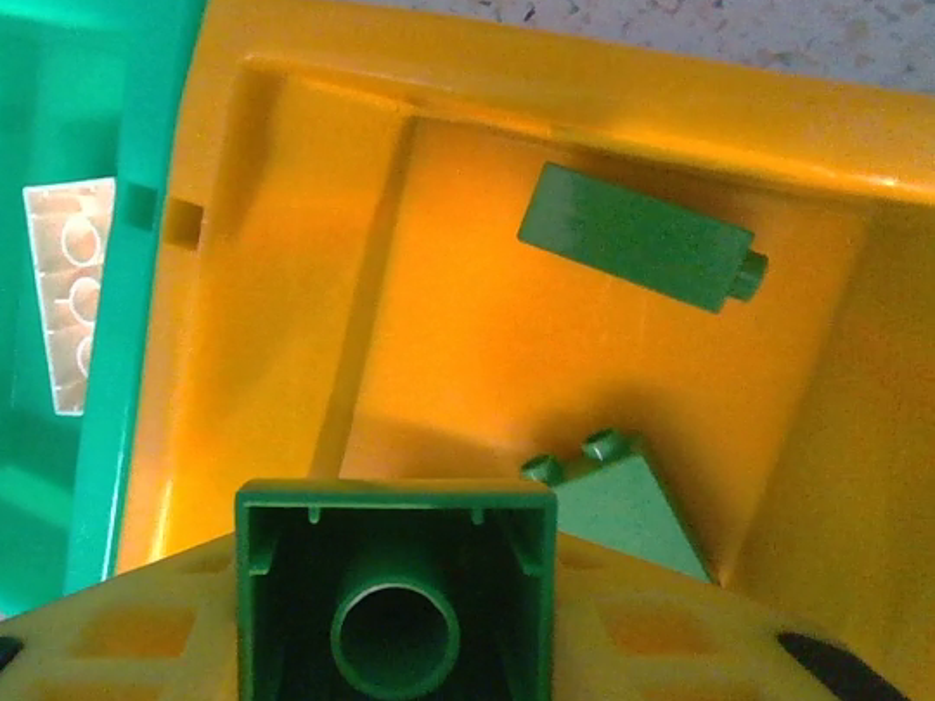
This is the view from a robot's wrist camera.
the green lego @ [664, 246] major axis length: 4.2cm
3D dist the yellow bin @ [355, 322] to the green lego @ [664, 246]: 7.3cm
nearest to cam (the green lego @ [664, 246]|the yellow bin @ [355, 322]): the green lego
the green lego @ [664, 246] - width: 1.5cm
